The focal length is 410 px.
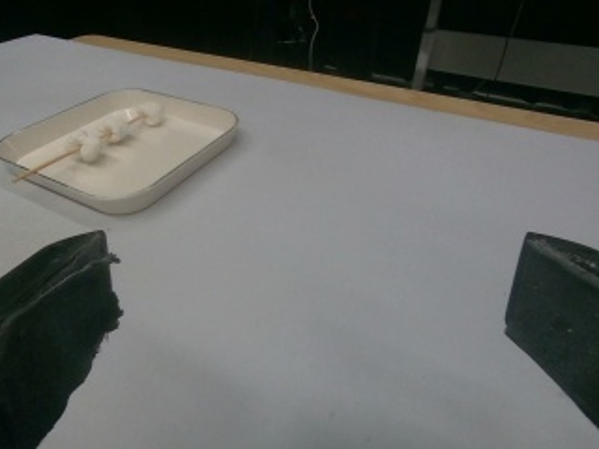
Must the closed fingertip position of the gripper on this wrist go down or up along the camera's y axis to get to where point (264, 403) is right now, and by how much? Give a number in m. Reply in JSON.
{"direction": "down", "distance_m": 0.068}

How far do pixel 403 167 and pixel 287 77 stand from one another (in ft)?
0.881

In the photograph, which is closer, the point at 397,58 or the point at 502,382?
the point at 502,382

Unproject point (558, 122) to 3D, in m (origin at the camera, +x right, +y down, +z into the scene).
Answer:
(0.263, -0.104, 0.435)

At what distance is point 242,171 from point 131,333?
15.6 cm

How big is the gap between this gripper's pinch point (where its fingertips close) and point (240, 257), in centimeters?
12.9

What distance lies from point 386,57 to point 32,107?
5.175ft

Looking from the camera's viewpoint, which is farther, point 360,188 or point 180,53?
point 180,53

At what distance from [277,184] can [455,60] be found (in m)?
1.540

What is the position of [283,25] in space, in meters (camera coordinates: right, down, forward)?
(-0.070, -0.842, 1.711)

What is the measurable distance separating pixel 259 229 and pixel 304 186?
0.058 meters

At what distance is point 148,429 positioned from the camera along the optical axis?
15.7 cm

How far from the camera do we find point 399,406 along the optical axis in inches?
6.78

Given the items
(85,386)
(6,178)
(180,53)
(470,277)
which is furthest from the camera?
(180,53)

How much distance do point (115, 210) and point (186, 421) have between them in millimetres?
147

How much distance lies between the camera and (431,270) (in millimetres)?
236

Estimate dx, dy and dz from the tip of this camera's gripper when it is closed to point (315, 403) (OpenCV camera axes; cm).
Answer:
(0.7, 6.8, 5.8)

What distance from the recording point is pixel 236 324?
0.655 ft

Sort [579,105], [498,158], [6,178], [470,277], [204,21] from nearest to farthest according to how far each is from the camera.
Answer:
[470,277] < [6,178] < [498,158] < [204,21] < [579,105]

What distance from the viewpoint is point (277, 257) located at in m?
0.238

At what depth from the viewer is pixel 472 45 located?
5.001ft

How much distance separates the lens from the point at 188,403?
0.548 ft

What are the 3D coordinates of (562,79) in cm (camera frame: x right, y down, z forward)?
(89.6, -49.8, 146.1)

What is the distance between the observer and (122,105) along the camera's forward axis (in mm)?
382

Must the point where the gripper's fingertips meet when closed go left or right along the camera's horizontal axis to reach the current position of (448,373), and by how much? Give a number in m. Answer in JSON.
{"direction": "right", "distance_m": 0.066}

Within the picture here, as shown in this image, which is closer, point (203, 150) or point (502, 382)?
point (502, 382)

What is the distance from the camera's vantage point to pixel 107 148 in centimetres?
32.7
